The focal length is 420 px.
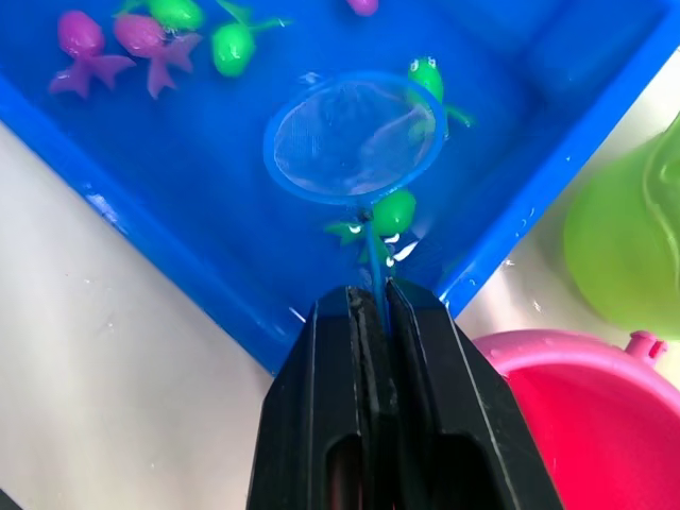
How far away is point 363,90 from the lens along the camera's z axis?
0.166 m

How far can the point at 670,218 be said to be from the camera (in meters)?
0.136

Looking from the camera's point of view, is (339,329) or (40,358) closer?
(339,329)

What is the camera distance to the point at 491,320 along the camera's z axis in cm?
19.7

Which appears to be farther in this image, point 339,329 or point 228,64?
point 228,64

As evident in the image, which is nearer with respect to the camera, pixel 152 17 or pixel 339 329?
pixel 339 329

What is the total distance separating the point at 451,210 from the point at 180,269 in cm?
12.6

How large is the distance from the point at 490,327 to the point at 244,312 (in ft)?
0.426

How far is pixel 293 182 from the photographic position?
6.02 inches

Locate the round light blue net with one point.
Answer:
[353,136]

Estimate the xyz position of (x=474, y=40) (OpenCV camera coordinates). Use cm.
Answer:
(6.7, -10.6, 20.5)

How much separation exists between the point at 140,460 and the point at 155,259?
0.314ft

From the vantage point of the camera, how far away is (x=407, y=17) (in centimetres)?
20.4

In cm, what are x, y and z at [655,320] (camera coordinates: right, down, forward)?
(12.6, 2.7, 16.4)

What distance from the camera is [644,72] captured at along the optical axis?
0.144 m

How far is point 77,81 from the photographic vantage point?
6.69 inches

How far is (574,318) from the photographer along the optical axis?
20.3cm

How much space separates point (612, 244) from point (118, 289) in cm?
20.1
